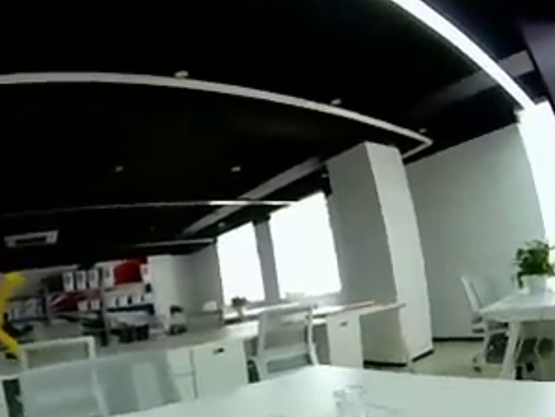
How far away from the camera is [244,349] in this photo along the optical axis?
2.58 meters

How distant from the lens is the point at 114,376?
3.228 feet

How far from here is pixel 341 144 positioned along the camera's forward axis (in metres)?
4.87

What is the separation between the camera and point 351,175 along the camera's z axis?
4.87 m

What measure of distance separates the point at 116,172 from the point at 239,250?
2047mm

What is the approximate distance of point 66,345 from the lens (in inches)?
71.08

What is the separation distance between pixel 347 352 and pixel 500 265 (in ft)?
8.88

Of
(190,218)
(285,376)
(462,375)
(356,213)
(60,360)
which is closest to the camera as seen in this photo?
(285,376)

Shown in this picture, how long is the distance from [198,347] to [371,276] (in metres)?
2.72

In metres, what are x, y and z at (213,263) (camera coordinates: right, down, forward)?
(-0.851, 0.728, 5.124)

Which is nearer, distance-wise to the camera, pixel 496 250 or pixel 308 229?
pixel 496 250

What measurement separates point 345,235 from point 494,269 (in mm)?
2059

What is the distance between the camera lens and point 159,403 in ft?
3.33

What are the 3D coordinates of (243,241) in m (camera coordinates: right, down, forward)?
(-0.483, 0.456, 5.478)

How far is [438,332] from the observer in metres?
5.07

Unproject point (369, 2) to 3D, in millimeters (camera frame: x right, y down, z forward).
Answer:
(798, -1578, 2669)

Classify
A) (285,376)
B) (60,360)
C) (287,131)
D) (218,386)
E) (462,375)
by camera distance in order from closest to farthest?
1. (285,376)
2. (60,360)
3. (218,386)
4. (462,375)
5. (287,131)

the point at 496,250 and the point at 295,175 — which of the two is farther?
the point at 295,175

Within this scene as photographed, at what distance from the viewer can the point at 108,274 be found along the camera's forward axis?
4.27 m

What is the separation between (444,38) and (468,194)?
2.81m

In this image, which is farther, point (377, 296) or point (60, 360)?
point (377, 296)

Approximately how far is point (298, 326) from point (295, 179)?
3064 mm

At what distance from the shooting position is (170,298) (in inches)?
184.03
